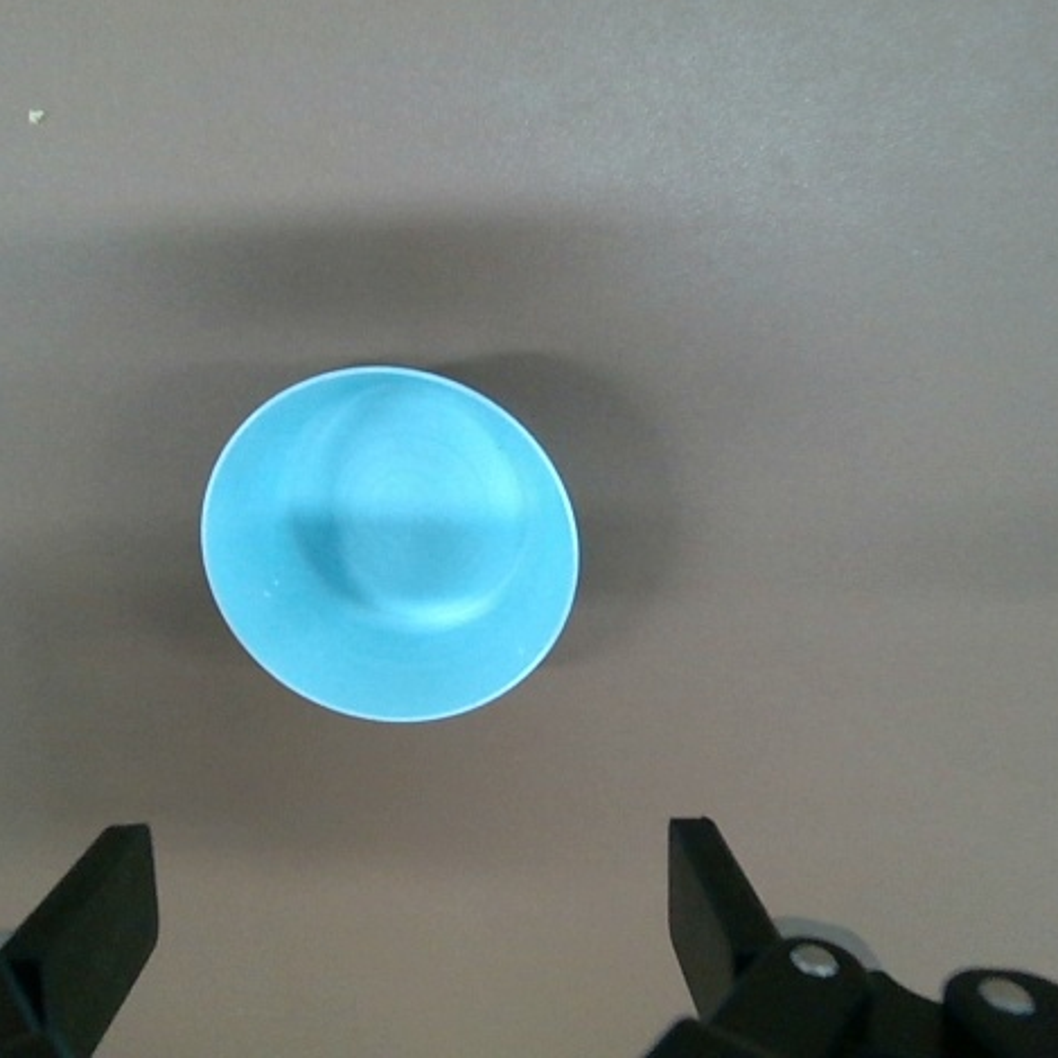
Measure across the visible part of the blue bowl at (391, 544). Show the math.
Actual size: about 12.1 cm
Edges: (204, 544), (576, 544)
Size in the image = 576 - 204 = 372 px
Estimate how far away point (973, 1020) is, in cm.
9.2
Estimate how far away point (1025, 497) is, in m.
0.292
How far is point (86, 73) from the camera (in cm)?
27.6
